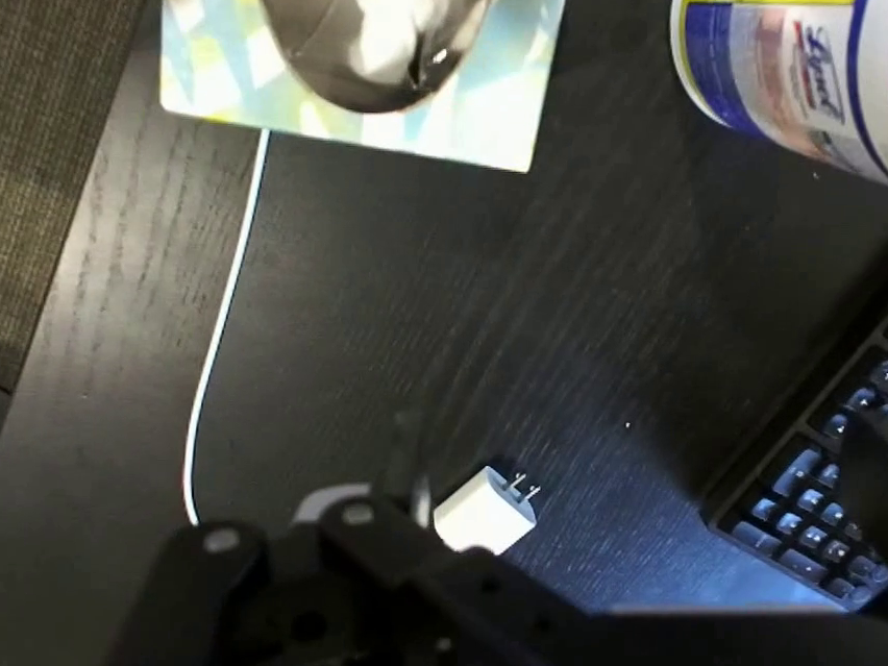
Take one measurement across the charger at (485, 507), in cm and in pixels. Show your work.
Physical size ≈ 4.6 cm
Edges: (464, 482), (515, 542)
Size in pixels = √((515 − 464)² + (542 − 482)²) = 79 px
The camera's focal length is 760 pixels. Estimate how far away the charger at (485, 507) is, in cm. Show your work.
Depth = focal length × physical size / size in pixels = 760 × 4.6 / 79 = 44.3 cm
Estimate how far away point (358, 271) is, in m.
0.394
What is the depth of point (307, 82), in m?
0.231
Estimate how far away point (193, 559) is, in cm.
10.2
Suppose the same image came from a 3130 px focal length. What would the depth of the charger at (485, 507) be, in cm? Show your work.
Depth = focal length × physical size / size in pixels = 3130 × 4.6 / 79 = 182.3 cm
